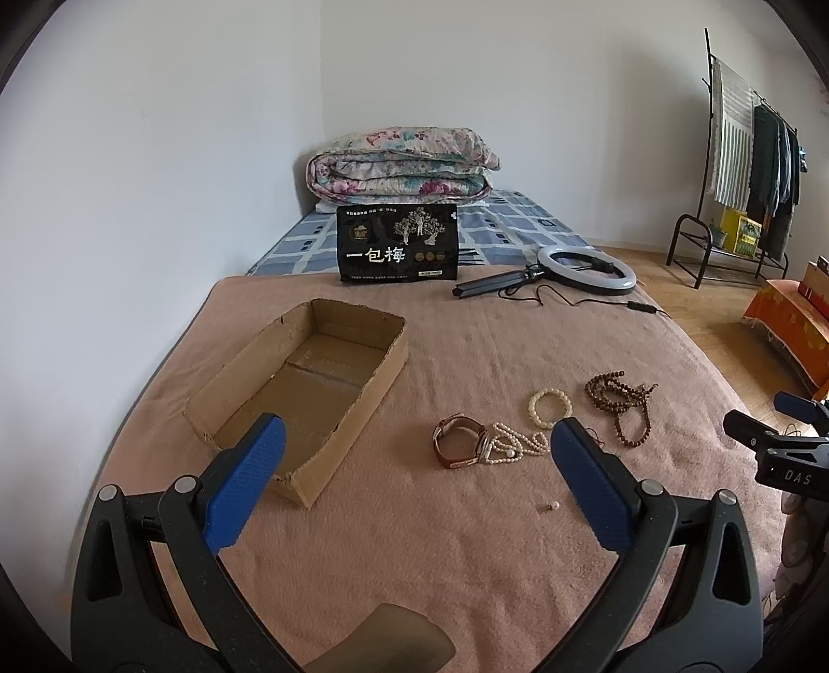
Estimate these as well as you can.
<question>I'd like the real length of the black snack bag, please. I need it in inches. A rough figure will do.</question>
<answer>9 inches.</answer>
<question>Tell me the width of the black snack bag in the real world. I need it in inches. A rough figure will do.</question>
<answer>6 inches.</answer>
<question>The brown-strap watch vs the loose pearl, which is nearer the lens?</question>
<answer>The loose pearl.</answer>
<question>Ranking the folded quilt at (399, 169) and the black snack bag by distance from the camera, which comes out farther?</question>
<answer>The folded quilt.</answer>
